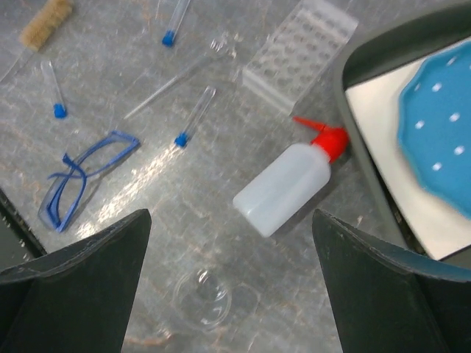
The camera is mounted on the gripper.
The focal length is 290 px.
<question>For someone looking through this camera's viewfinder, is the dotted blue disc on their left or right?</question>
<answer>Right.</answer>
<question>Plotting raw top-origin pixel (x, y) centers on a standard y-up chart, which point sits nearer the chart's bottom, the white squeeze bottle @ column 283, row 187 or the dotted blue disc?</question>
<answer>The dotted blue disc.</answer>
<question>Is it true or false that the dotted blue disc lies on the side of the white squeeze bottle @ column 283, row 187 opposite the left?</question>
<answer>True.</answer>
